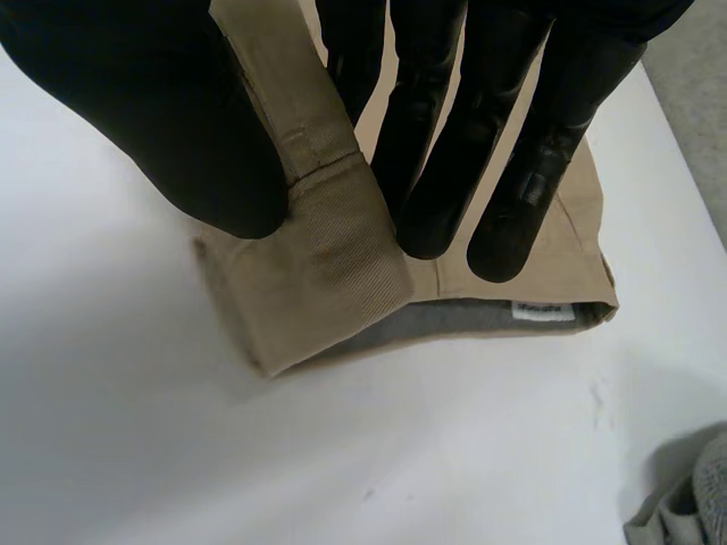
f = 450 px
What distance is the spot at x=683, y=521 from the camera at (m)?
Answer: 0.287 meters
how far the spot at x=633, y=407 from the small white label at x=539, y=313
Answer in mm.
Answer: 121 millimeters
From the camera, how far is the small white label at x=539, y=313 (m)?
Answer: 0.321 meters
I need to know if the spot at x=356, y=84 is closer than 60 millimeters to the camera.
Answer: No
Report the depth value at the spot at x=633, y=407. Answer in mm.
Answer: 352 millimeters
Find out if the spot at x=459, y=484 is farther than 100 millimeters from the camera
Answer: Yes
